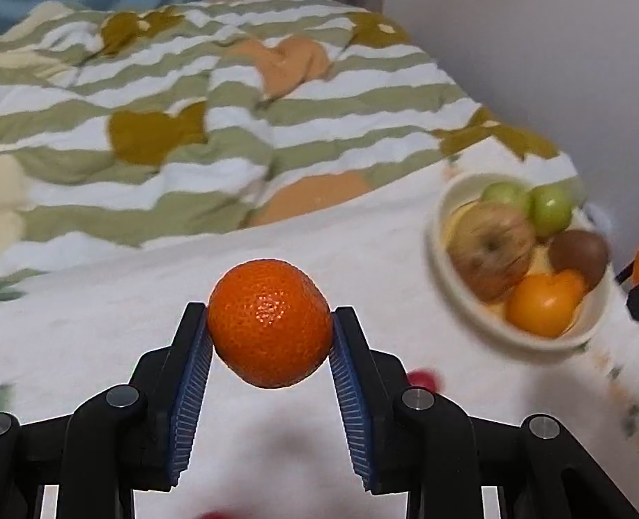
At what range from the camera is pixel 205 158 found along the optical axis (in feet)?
1.940

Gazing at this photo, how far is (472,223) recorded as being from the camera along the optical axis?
0.325 meters

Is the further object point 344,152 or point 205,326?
point 344,152

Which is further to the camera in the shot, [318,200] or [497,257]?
[318,200]

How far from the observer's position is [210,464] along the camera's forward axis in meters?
0.249

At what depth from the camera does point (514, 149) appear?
643mm

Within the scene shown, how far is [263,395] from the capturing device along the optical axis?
284mm

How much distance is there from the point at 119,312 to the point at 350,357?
0.259 m

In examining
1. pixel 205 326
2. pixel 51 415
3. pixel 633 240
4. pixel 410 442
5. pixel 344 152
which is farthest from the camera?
pixel 633 240

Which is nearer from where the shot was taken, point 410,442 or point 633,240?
point 410,442

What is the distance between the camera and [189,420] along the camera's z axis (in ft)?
0.270

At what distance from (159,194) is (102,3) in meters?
1.021

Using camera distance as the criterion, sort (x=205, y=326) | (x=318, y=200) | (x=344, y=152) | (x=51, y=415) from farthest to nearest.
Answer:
(x=344, y=152) → (x=318, y=200) → (x=51, y=415) → (x=205, y=326)

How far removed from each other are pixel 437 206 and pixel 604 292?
0.189 meters

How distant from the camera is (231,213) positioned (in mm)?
560

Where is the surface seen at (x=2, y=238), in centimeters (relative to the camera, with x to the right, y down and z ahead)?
(-46.5, -1.8, 50.9)

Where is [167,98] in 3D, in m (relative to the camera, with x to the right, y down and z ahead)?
(-0.288, -0.306, 0.743)

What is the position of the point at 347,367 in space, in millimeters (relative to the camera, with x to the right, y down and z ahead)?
(6, 24, 93)

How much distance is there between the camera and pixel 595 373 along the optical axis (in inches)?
12.81

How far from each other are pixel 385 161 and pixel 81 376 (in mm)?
534

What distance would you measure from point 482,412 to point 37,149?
2.325 ft

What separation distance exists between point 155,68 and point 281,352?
2.924 feet

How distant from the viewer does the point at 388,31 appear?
1.039 metres
